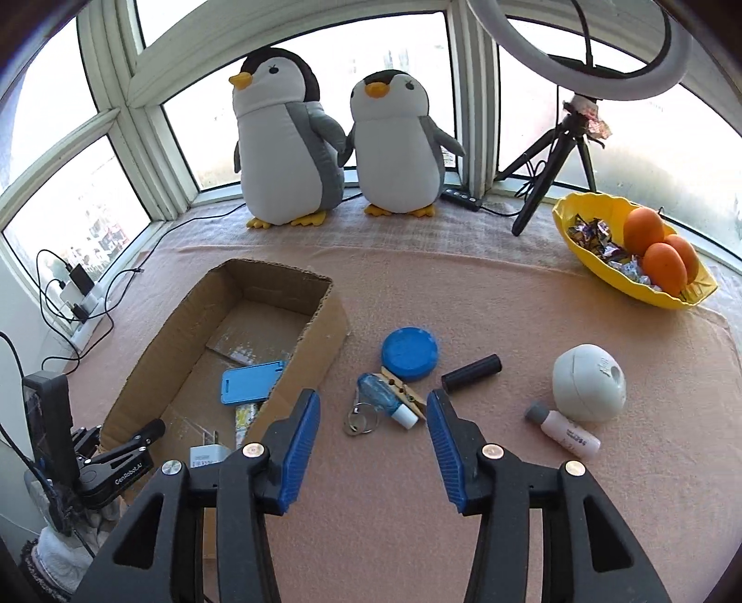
To help a person at the camera spot the small bottle @ (568, 434), should I tell them it's right or left of the blue lid?
right
Suppose a radar at the camera lens pinged once. Would the echo off the small bottle @ (568, 434) arrive after the echo off the blue lid?
no
Reading the picture like a line of English text, which of the blue lid or the small bottle @ (568, 434) would you reach first?
the blue lid
